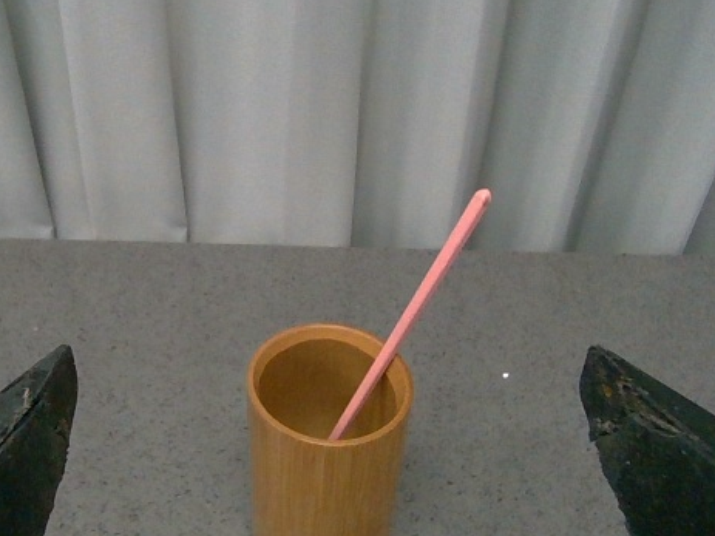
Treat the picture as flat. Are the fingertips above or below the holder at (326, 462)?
above

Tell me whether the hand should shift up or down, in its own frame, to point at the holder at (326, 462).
down

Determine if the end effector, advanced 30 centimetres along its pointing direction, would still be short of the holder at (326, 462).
nope

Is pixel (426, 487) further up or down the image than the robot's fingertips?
down

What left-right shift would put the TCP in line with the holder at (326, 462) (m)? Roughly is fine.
0.02 to the right

